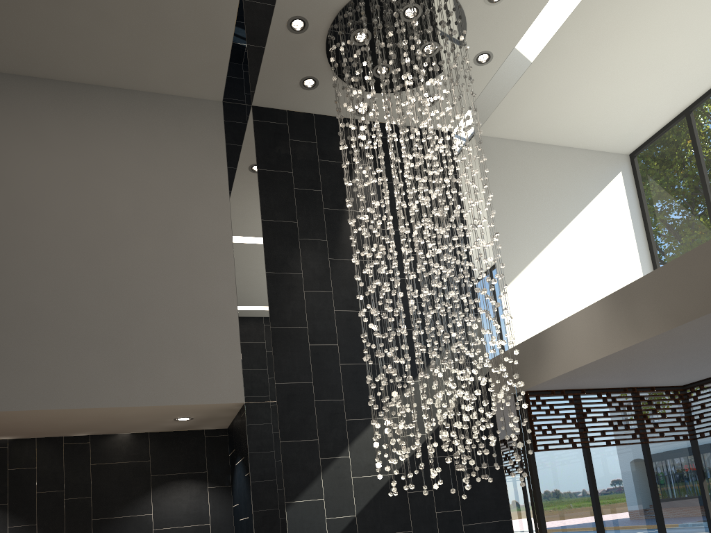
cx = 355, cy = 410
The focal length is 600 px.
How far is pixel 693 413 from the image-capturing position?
7.09 metres

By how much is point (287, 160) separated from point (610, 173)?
13.9 ft

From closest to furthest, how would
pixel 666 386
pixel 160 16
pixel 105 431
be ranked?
1. pixel 160 16
2. pixel 105 431
3. pixel 666 386

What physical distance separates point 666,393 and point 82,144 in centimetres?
677

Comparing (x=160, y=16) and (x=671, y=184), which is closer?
(x=160, y=16)

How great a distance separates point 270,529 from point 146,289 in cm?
244

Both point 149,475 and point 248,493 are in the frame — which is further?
point 149,475

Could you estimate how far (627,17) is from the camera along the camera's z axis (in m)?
5.56

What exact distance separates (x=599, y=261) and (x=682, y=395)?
1878mm

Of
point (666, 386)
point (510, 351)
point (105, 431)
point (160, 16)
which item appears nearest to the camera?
point (160, 16)

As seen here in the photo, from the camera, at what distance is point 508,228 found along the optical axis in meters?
6.92

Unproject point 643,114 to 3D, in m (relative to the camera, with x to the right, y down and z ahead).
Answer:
(3.38, -3.47, 7.02)

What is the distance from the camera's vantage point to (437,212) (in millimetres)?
5094

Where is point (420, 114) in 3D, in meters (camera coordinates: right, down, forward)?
(0.63, -2.86, 5.78)

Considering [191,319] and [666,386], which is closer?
[191,319]

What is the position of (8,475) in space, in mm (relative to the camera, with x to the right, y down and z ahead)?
(-3420, 639, 5903)

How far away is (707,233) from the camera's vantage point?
6828mm

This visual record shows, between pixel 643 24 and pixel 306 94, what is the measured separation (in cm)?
329

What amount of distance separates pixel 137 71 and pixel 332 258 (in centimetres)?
247

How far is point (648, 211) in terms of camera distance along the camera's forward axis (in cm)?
760

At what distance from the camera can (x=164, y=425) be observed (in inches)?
241

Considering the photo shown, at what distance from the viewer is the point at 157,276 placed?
18.0 feet

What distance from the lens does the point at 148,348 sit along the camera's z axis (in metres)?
5.32
